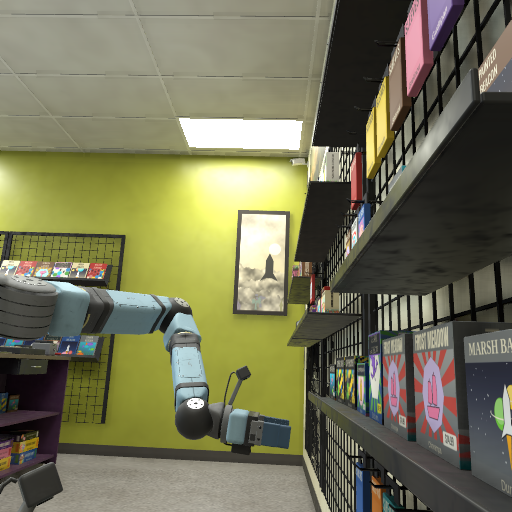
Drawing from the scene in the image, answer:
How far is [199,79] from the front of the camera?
3905 millimetres

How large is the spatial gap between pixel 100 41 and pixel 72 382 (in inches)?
127.51

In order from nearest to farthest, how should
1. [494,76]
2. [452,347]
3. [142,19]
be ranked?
1. [494,76]
2. [452,347]
3. [142,19]

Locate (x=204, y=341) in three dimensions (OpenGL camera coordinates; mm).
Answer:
(-530, -880, -4811)

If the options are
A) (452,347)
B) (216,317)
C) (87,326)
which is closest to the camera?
(452,347)

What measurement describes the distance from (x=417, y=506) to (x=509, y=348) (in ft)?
2.693

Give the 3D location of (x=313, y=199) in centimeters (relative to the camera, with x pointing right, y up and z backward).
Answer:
(22.5, 22.1, -183.0)

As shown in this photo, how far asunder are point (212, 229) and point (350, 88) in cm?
390.1

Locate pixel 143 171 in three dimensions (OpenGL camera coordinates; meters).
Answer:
(-1.271, 0.955, -5.278)

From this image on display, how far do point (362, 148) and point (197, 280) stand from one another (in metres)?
3.526

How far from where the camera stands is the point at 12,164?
5.358 m

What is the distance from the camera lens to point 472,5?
30.59 inches

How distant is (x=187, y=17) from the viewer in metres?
3.202

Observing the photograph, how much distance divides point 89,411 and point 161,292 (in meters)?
1.377

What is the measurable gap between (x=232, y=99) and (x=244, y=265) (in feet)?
5.558

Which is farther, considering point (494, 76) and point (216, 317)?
point (216, 317)

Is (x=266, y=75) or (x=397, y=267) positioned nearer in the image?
(x=397, y=267)

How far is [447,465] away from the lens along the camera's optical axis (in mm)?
420

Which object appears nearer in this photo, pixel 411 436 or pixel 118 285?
pixel 411 436

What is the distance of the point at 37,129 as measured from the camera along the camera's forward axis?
4879mm

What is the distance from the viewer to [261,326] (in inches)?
189.98

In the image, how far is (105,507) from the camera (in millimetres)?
2976

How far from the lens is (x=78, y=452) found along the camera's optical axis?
460.1 cm
